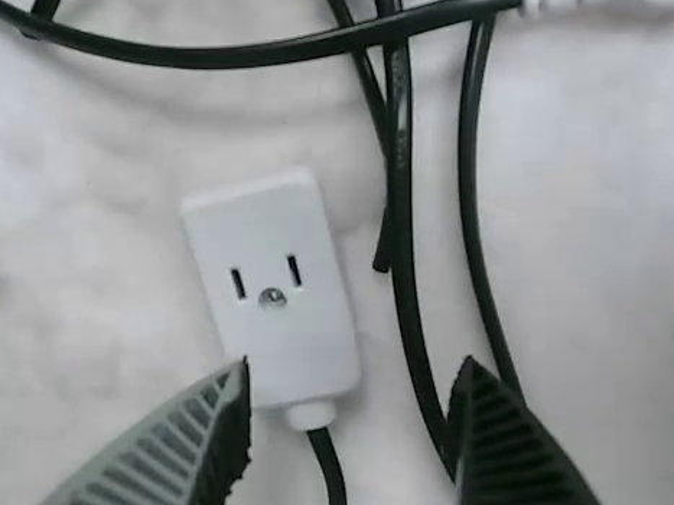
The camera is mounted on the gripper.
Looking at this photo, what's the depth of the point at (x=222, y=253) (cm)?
15.1 cm.
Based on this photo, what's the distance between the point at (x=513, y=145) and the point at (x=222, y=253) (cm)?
6.9 cm.
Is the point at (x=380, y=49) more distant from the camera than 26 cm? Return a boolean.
False
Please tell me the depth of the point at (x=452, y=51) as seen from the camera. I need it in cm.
14.1 cm.
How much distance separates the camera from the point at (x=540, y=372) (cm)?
15.2 cm.
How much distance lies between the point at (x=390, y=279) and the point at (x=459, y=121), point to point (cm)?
3.8 cm.
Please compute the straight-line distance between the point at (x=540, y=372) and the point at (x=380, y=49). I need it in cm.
8.1 cm.
